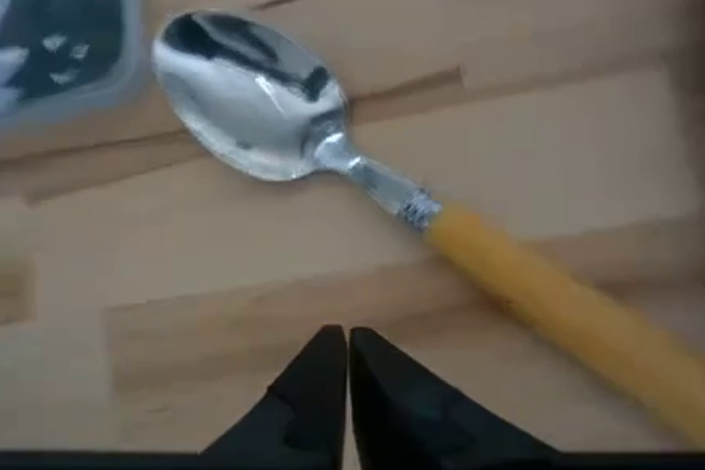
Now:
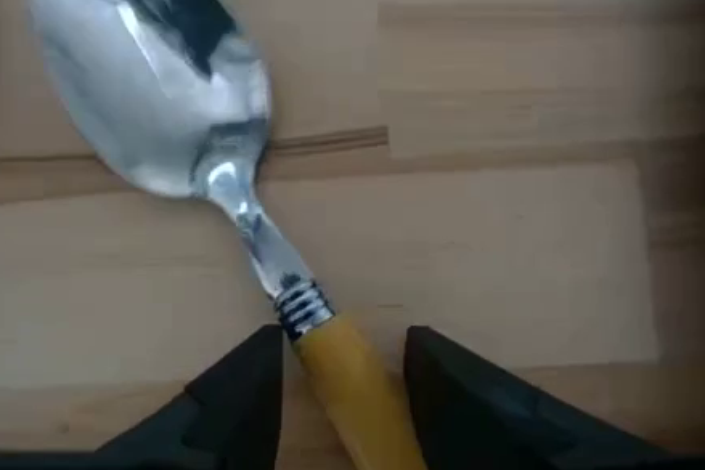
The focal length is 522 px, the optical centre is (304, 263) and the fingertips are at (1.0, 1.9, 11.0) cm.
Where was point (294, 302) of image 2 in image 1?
[410, 209]
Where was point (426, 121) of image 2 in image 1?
[490, 57]
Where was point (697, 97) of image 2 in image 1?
out of view
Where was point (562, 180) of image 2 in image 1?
[607, 87]
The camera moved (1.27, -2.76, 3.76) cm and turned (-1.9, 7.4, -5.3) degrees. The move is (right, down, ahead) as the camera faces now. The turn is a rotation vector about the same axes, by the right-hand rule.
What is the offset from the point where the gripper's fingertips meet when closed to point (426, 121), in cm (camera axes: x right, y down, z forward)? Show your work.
In image 1: (490, 57)
Lens distortion: small
Without the rotation = (490, 57) rotated by (1.9, -7.4, 5.3) degrees = (437, 60)
Parallax in y = 60 - 121 = -61 px
Pixels from centre = 60 - 263 = -203 px
Depth = (focal length * move down - pixels from centre * move ahead) / parallax = (522 * (-2.76) - (-203) * 3.76) / (-61) = (-1440.72 - (-763.28)) / (-61) = -677.44 / (-61) = 11.1 cm
Right of the camera = (x - centre x) * depth / focal length = (426 - 304) * 11.1 / 522 = 2.6 cm
Down from the camera = (y - centre y) * depth / focal length = (121 - 263) * 11.1 / 522 = -3.0 cm
From the fingertips = (right, down, depth) - fingertips = (2.6, -3.0, 11.1) - (1.0, 1.9, 11.0) = (1.6, -4.9, 0.1) cm
Between the fingers? no
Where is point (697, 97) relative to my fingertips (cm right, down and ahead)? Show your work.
In image 1: out of view, so can't triangulate
Depth by eye ≈ 10.4 cm
Right of the camera ≈ 8.0 cm
Down from the camera ≈ -3.4 cm
From the fingertips = (right, down, depth) - fingertips = (8.0, -3.4, 10.4) - (1.0, 1.9, 11.0) = (7.0, -5.3, -0.6) cm
Between the fingers? no
